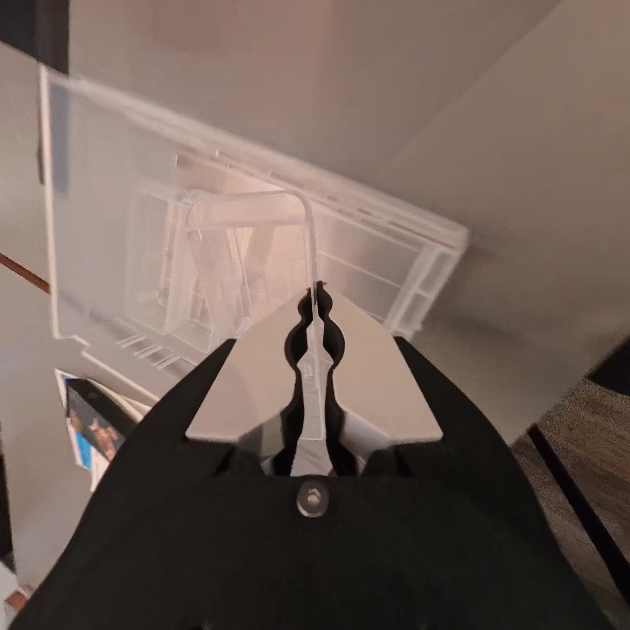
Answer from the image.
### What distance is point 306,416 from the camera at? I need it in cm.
approximately 22.9 cm

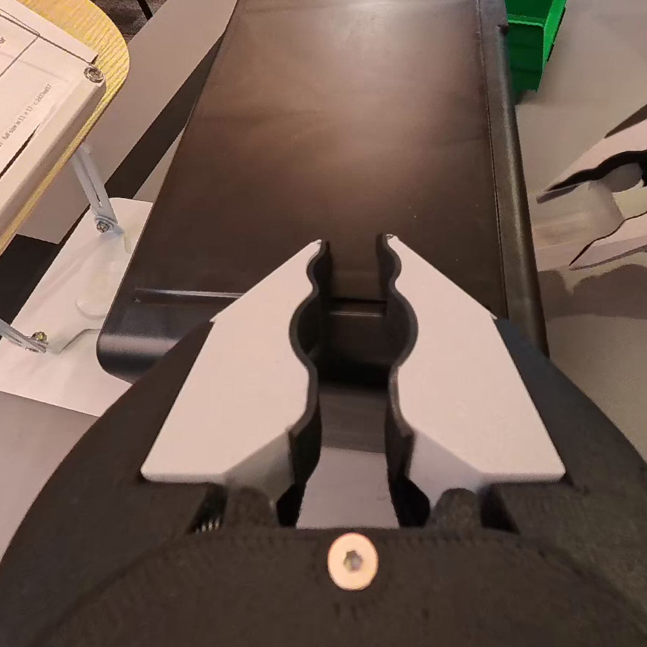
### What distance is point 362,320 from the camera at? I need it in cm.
approximately 14.0 cm

